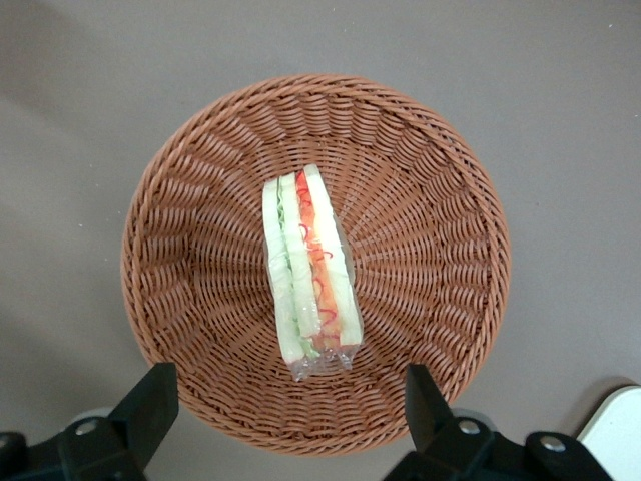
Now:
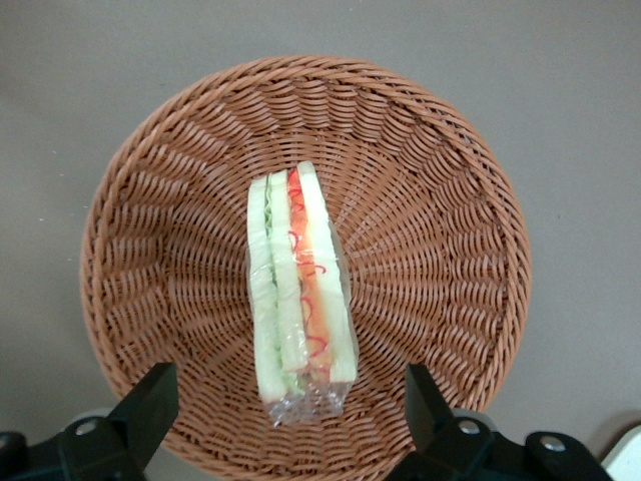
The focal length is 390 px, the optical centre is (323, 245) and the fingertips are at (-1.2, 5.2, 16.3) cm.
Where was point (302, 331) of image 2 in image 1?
[315, 304]
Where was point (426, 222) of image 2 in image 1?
[418, 214]
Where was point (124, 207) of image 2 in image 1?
[156, 210]
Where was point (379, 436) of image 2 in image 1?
[384, 404]
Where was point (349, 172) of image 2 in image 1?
[349, 172]
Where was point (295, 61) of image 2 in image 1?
[299, 79]
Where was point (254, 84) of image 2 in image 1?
[265, 100]
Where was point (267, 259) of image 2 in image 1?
[282, 248]
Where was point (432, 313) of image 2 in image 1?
[427, 293]
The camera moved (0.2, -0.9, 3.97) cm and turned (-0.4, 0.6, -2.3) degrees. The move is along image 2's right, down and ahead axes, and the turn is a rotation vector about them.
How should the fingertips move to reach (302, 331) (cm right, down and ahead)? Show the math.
Match in image 1: (315, 304)
Lens distortion: small
Corrected for the turn = (315, 304) rotated by (0.4, -0.6, 2.3) degrees = (309, 301)
Disparity in y = 301 - 331 = -30 px
Pixels from centre = 301 - 245 = 56 px
Depth = (focal length * move down - pixels from centre * move ahead) / disparity = (390 * (-0.9) - 56 * 3.97) / (-30) = (-351 - 222.32) / (-30) = -573.32 / (-30) = 19.1 cm
Right of the camera = (x - centre x) * depth / focal length = (302 - 323) * 19.1 / 390 = -1.0 cm
Down from the camera = (y - centre y) * depth / focal length = (331 - 245) * 19.1 / 390 = 4.2 cm
From the fingertips = (right, down, depth) - fingertips = (-1.0, 4.2, 19.1) - (-1.2, 5.2, 16.3) = (0.2, -1.0, 2.8) cm
Between the fingers? no
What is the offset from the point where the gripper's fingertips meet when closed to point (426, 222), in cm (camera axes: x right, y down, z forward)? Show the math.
Match in image 1: (418, 214)
Lens distortion: small, but the parallax is too slight for a reliable depth
Depth ~ 28.9 cm
Right of the camera = (x - centre x) * depth / focal length = (426 - 323) * 28.9 / 390 = 7.6 cm
Down from the camera = (y - centre y) * depth / focal length = (222 - 245) * 28.9 / 390 = -1.7 cm
From the fingertips = (right, down, depth) - fingertips = (7.6, -1.7, 28.9) - (-1.2, 5.2, 16.3) = (8.8, -6.9, 12.6) cm
Between the fingers? no
